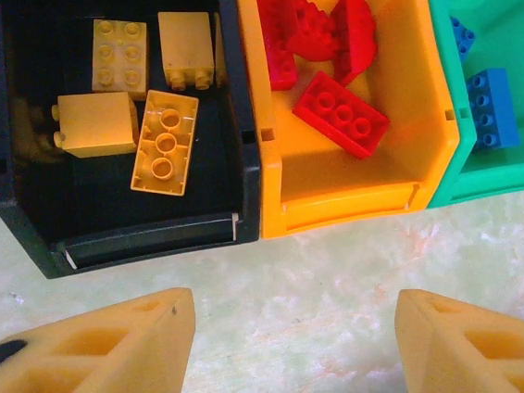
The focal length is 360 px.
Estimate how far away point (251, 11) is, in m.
0.197
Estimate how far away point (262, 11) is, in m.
0.256
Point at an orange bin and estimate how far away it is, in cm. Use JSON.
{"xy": [307, 161], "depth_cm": 27.1}
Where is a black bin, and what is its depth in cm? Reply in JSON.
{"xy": [71, 209], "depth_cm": 22.2}
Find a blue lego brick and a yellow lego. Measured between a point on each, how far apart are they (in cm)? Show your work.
Blue lego brick: at (489, 92), depth ≈ 28.6 cm
Yellow lego: at (184, 31), depth ≈ 23.2 cm
Difference across the image ≈ 22.6 cm
Depth difference = 28.6 − 23.2 = 5.4 cm
Total distance = √(difference across the image² + depth difference²) = √(22.6² + 5.4²) = 23.2 cm
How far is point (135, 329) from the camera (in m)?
0.068
